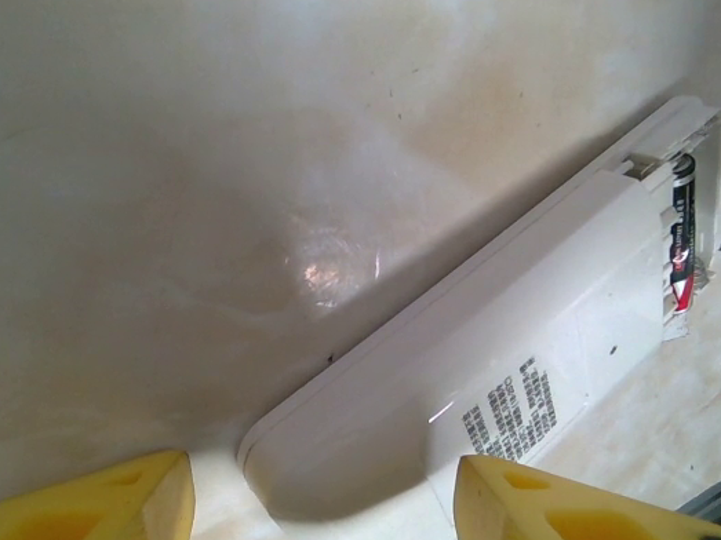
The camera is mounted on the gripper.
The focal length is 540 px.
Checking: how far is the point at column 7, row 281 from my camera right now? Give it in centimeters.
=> Estimated at 7 centimeters.
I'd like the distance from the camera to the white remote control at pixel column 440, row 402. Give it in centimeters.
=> Looks like 9 centimeters.
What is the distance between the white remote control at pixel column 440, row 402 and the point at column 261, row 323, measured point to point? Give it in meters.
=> Straight line: 0.03 meters.
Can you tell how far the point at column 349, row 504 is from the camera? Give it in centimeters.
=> Looks like 9 centimeters.
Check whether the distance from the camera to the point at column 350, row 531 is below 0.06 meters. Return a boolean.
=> False
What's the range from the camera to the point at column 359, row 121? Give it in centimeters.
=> Its depth is about 9 centimeters.
